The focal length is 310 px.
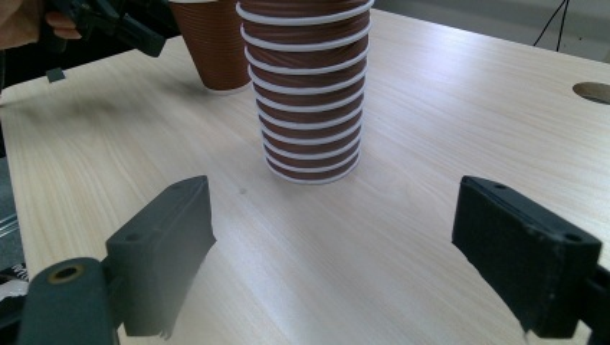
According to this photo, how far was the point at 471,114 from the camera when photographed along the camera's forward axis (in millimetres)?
321

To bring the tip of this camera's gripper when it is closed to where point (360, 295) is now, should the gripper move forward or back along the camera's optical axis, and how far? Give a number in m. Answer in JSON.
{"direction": "forward", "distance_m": 0.076}

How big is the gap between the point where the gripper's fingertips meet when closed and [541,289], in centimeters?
6.5

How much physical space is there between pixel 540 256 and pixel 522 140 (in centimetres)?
27.0

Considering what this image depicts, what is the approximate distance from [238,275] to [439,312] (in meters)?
0.12

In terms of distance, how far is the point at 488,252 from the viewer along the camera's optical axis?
0.09 meters

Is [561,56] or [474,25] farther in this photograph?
[474,25]

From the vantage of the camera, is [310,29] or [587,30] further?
[587,30]

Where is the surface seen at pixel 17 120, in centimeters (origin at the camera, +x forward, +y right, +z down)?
(36.6, -33.7, -6.1)

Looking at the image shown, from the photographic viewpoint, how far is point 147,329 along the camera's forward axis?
2.69 inches

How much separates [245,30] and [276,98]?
0.153 feet

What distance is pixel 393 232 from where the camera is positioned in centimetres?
22.0

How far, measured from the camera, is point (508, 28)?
1.29m

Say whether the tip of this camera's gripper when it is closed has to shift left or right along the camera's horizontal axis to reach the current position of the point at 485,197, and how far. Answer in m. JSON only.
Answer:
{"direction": "right", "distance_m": 0.040}

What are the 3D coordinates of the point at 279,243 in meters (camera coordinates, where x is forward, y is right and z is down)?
(0.218, -0.017, 0.050)

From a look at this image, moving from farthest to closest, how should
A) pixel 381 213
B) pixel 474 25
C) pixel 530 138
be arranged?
pixel 474 25
pixel 530 138
pixel 381 213

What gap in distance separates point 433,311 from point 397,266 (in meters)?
0.03

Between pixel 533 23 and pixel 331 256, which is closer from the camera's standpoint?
pixel 331 256

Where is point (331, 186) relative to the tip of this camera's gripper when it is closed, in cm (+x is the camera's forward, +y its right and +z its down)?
(14.4, 1.3, 0.5)

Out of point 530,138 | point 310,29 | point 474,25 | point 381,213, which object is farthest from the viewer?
point 474,25

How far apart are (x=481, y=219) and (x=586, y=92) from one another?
1.233 ft

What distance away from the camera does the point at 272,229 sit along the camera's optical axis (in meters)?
0.23

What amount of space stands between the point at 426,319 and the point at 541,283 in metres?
0.12

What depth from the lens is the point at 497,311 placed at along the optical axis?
0.18 m

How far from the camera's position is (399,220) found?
0.745 feet

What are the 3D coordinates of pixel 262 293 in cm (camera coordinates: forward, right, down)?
(19.2, -2.6, 7.5)

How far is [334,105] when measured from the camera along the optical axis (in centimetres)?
21.2
